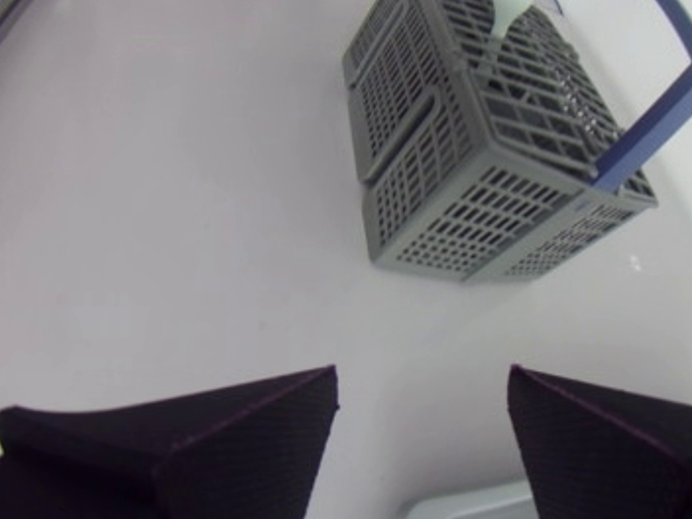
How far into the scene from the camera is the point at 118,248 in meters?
0.212

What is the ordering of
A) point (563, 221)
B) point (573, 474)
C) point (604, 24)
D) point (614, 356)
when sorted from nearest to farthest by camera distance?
point (573, 474) < point (563, 221) < point (614, 356) < point (604, 24)

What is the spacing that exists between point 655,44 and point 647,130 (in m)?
0.720

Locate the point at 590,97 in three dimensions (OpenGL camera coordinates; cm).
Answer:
(16.2, 11.3, -25.7)

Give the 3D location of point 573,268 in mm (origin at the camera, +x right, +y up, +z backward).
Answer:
(197, -8, -355)

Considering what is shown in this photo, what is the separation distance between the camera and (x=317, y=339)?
23.3 centimetres

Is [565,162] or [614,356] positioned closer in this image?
[565,162]

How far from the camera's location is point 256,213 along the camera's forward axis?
256 mm

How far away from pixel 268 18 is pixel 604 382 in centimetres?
42.2

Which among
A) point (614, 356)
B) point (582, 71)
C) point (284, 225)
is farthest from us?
point (614, 356)

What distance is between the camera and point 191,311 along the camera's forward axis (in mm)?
213

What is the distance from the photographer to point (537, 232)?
0.242m

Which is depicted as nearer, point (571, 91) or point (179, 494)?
point (179, 494)

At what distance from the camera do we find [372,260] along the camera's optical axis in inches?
10.62

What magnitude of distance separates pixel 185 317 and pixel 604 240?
398 mm

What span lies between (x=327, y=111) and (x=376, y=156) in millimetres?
69

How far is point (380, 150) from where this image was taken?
280mm

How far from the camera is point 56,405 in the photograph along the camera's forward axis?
16.3 centimetres

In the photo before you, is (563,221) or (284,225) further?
(284,225)

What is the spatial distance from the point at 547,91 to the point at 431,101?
7.1 centimetres

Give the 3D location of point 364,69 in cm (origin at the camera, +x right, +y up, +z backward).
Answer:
(1.0, 14.8, -32.9)

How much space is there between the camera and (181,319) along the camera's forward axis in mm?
210

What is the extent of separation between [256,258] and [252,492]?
17.9 cm
